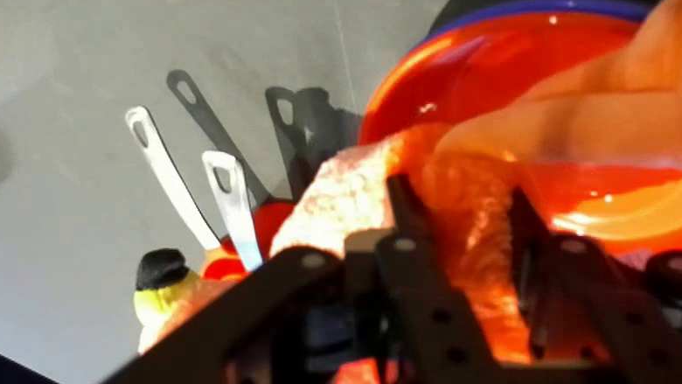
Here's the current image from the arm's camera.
1. the surface at (386, 156) or the surface at (665, 183) nearer to camera
1. the surface at (665, 183) 2. the surface at (386, 156)
2
2. How far back from the lens is the surface at (547, 285)?
1. 43 mm 2. 74 mm 3. 25 mm 4. 127 mm
4
3. Range to the surface at (151, 55)?
1. 165 mm 2. 330 mm
2
